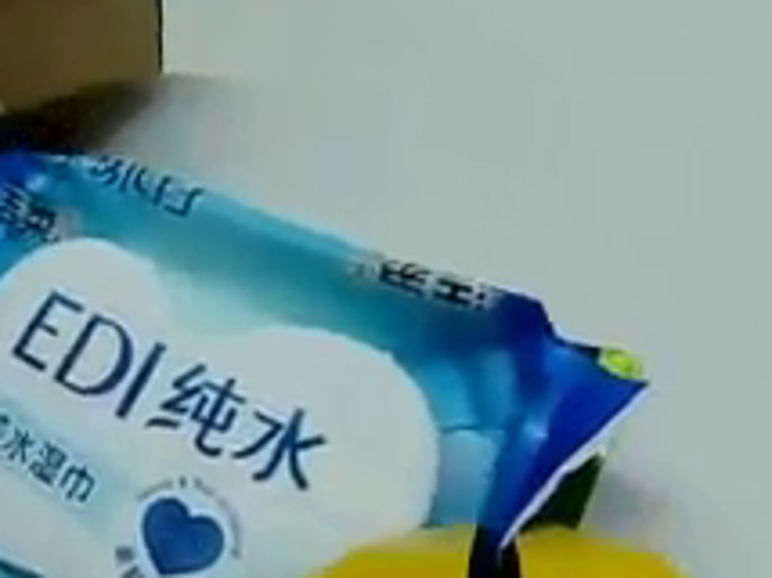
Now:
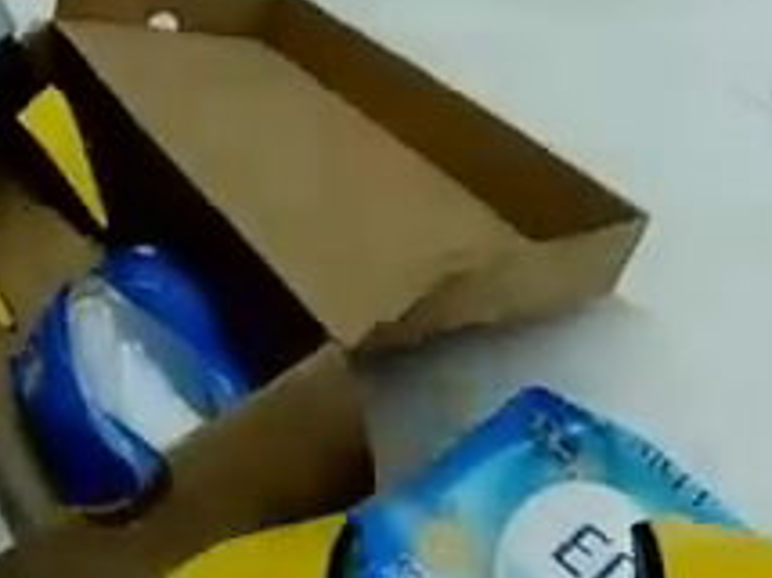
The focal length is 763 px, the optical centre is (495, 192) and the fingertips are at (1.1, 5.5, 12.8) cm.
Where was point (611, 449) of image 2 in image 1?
[86, 192]
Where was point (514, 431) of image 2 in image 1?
out of view
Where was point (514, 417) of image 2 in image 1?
out of view
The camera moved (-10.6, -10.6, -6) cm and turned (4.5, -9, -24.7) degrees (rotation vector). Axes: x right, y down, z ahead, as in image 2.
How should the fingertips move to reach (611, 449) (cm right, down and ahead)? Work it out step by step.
Same point in image 1: (86, 192)
Lens distortion: too large to triangulate
Depth by eye: about 24.3 cm
Right of the camera: about 3.9 cm
Down from the camera: about 8.6 cm
From the fingertips = (right, down, depth) - fingertips = (3.9, 8.6, 24.3) - (1.1, 5.5, 12.8) = (2.8, 3.1, 11.5) cm
Between the fingers? no
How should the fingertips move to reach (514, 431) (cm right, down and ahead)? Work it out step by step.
Same point in image 1: out of view, so can't triangulate
Depth by eye: about 25.1 cm
Right of the camera: about 0.6 cm
Down from the camera: about 8.2 cm
From the fingertips = (right, down, depth) - fingertips = (0.6, 8.2, 25.1) - (1.1, 5.5, 12.8) = (-0.5, 2.7, 12.3) cm
Between the fingers? no
